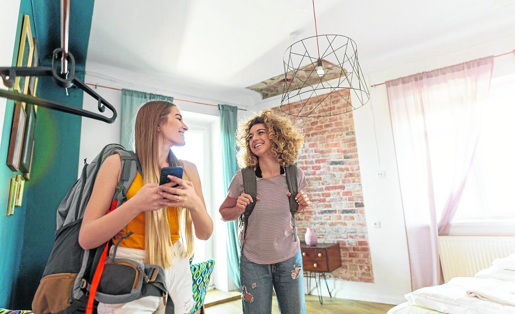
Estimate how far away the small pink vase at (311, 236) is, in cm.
360.5
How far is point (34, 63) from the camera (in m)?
1.758
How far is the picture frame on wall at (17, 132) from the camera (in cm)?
133.8
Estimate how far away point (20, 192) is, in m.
1.676
